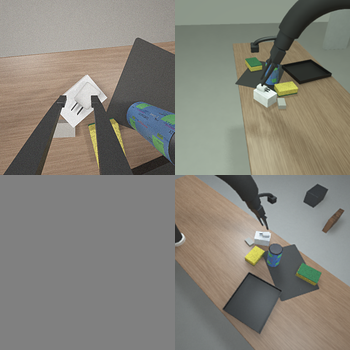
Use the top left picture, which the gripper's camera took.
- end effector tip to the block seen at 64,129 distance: 119 millimeters
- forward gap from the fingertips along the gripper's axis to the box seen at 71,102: 38 millimeters
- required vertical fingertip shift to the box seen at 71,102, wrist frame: down 35 millimeters
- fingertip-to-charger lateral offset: right 9 millimeters
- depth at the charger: 168 millimeters
